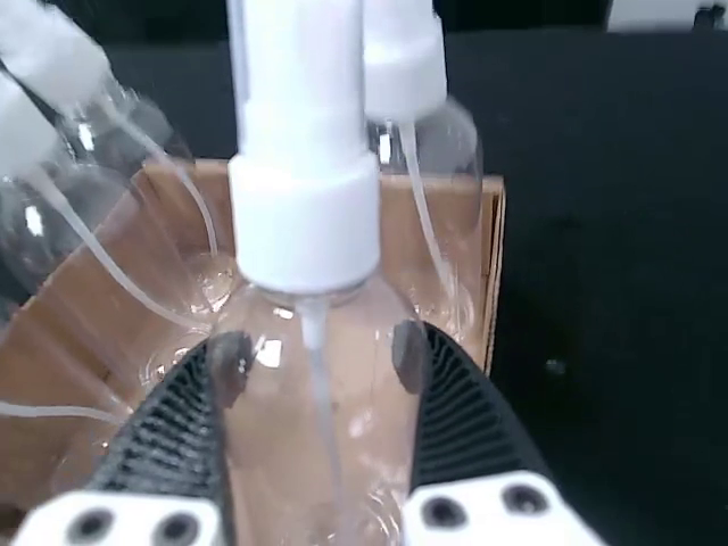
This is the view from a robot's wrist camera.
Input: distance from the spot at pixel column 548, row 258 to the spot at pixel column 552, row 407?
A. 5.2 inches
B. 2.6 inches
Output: B
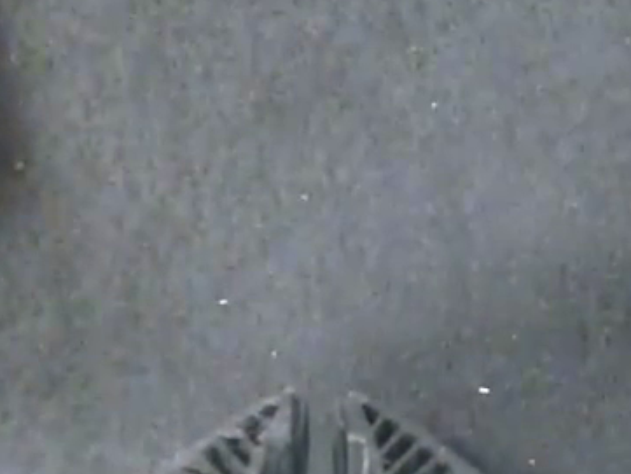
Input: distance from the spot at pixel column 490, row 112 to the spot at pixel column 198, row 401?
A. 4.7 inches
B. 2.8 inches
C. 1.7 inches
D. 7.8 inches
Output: B
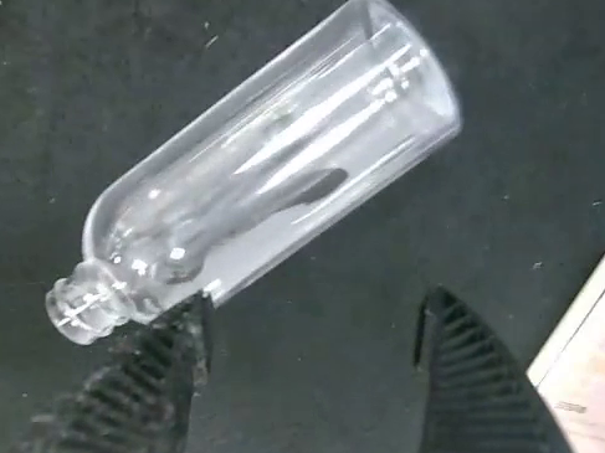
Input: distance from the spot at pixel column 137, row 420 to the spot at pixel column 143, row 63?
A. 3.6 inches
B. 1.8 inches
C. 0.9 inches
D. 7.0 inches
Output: A
